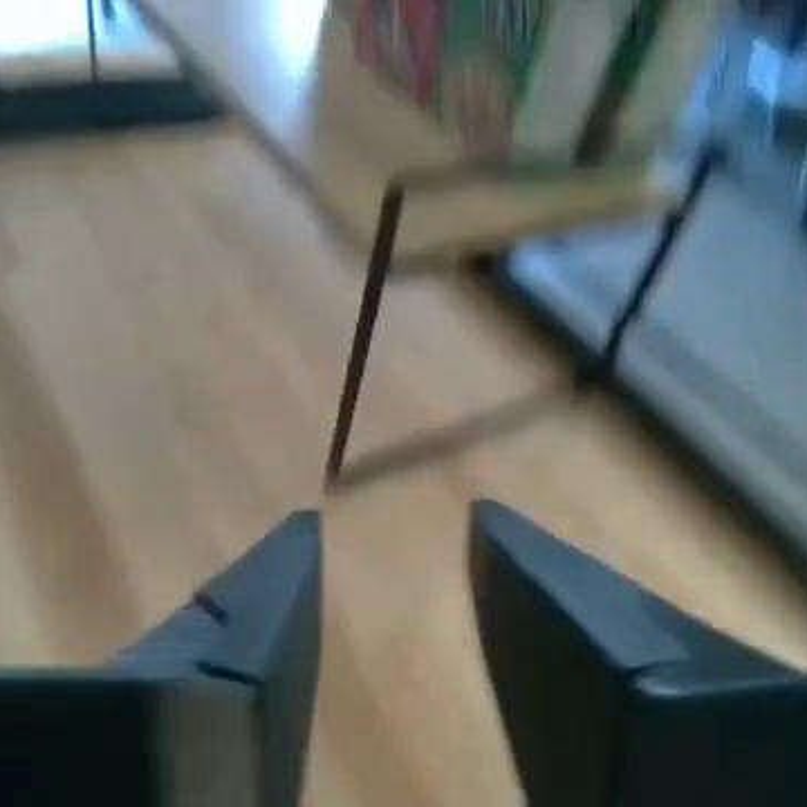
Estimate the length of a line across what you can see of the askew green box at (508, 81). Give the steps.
True span ~ 15.8 cm
Endpoints: (393, 81), (693, 81)
Span in pixels = 693 - 393 = 300 px
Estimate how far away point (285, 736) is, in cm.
7.2
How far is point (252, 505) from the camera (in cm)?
38.3
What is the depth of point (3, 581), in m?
0.331
